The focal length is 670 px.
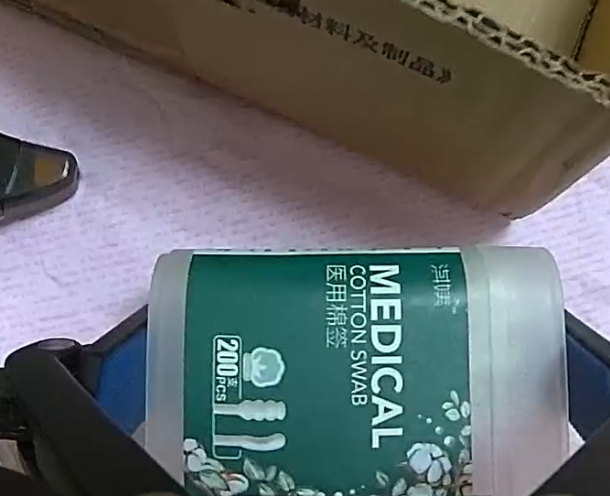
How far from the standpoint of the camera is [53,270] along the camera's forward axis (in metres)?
0.17

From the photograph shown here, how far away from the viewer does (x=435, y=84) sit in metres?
0.12

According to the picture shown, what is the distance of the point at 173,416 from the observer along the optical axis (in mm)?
113

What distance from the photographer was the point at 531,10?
0.17 meters

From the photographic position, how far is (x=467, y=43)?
0.10 m

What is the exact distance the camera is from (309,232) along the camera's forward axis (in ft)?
0.58

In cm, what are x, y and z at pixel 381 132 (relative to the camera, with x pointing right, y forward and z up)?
(1.7, 15.3, 2.6)

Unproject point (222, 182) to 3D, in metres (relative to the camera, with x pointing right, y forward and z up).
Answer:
(-0.022, 0.177, 0.017)

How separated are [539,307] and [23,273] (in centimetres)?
12.8

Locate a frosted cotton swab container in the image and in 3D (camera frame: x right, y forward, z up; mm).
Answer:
[358,372], at (9, 114, -21)

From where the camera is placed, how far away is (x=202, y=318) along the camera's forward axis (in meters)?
0.12

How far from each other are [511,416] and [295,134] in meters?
0.10

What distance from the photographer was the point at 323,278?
0.12 metres

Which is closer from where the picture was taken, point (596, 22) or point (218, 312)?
point (218, 312)

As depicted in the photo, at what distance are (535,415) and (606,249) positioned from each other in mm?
84

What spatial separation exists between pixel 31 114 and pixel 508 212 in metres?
0.13

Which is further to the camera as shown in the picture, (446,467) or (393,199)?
(393,199)

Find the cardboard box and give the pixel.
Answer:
(199, 2)
